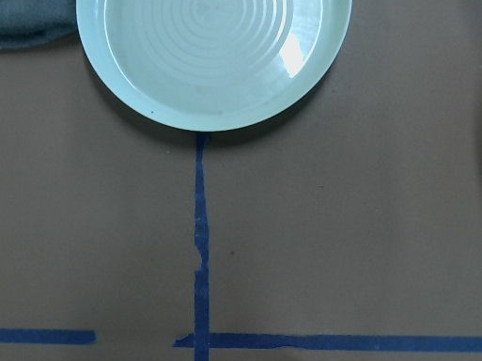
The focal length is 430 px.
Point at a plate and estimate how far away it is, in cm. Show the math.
Position in the image: (209, 40)
Opposite edges: (82, 40), (342, 40)
Size in the image = 342 - 82 = 260 px
True size ≈ 17.7 cm
Depth = focal length · true size / size in the image = 430 · 17.7 / 260 = 29.3 cm
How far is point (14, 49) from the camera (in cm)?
32.0
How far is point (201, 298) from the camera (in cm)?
29.2
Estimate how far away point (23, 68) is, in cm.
31.8
